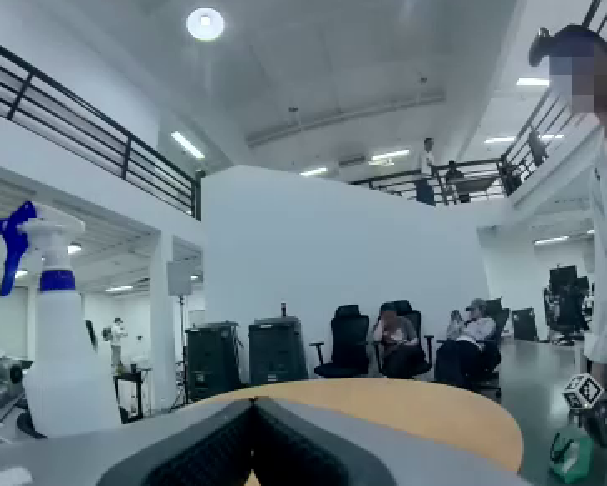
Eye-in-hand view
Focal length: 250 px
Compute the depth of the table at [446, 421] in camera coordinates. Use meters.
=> 0.502 meters.
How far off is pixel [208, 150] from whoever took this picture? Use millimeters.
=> 5302 millimeters.
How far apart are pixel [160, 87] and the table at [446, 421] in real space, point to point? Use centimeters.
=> 523.1 centimeters.
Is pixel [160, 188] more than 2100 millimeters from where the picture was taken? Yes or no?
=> Yes.
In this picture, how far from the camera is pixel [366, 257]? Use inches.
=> 115.6 inches.
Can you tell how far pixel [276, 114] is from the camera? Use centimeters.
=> 516.1 centimeters.
